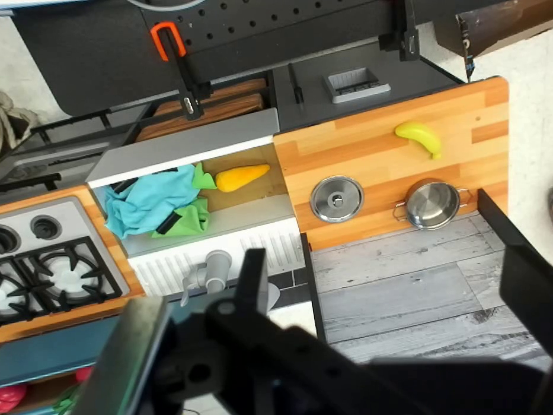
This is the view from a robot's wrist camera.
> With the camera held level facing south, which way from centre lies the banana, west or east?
West
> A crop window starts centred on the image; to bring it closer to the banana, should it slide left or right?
Right
